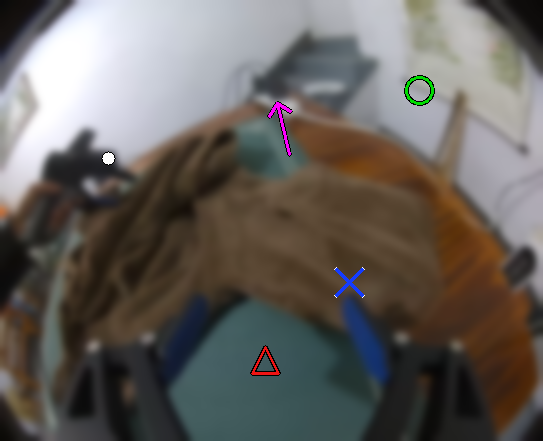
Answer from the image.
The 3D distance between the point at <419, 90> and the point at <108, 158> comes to 1393 mm.
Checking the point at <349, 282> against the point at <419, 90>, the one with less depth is the point at <349, 282>.
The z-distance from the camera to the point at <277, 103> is 485 mm.
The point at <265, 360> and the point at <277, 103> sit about 572 mm from each other.
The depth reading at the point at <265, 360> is 161 mm.
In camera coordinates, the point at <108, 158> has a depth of 230 mm.
